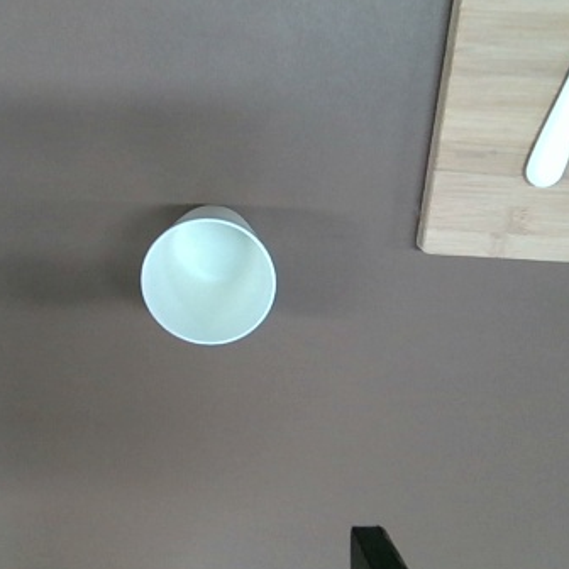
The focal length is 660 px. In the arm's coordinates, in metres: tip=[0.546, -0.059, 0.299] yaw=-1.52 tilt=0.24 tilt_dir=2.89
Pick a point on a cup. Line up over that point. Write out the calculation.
Cup: pixel (209, 271)
Going straight down, the gripper lands at: (209, 243)
Gap right in the image: about 0.000 m
Gap up in the image: about -0.020 m
Image right, in the arm's axes = (cos(yaw), sin(yaw)) = (cos(-1.52), sin(-1.52)) = (0.051, -0.999)
Image up, in the arm's axes = (-sin(yaw), cos(yaw)) = (0.999, 0.051)
Move = gap right * image right + gap up * image up = 0.000 * (0.051, -0.999) + (-0.020) * (0.999, 0.051) = (-0.020, -0.001) m
Target = tip + move = (0.546, -0.059) + (-0.020, -0.001) = (0.526, -0.060) m
Distance to move = sqrt((-0.020)^2 + (-0.001)^2) = 0.02002 m
Lined up before the move (within 0.02 m)? 0.02002 >= 0.02, so no
